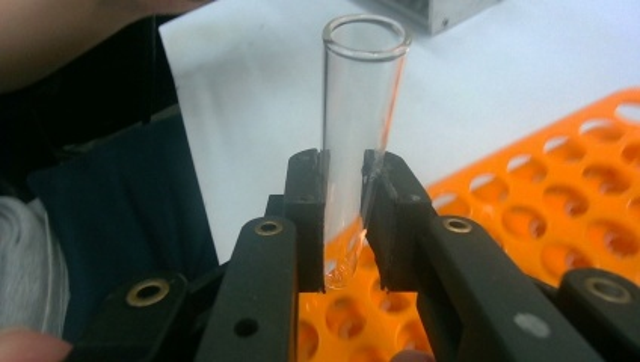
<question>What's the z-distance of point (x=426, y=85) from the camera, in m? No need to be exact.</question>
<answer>The z-distance from the camera to point (x=426, y=85) is 0.29 meters.</answer>
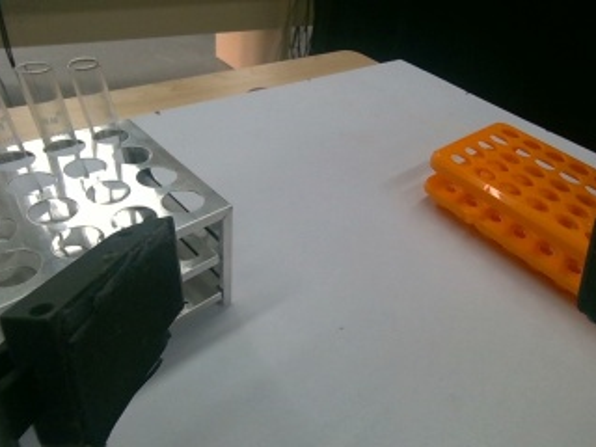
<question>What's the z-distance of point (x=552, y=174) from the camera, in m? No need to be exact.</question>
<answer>The z-distance from the camera to point (x=552, y=174) is 0.31 meters.</answer>
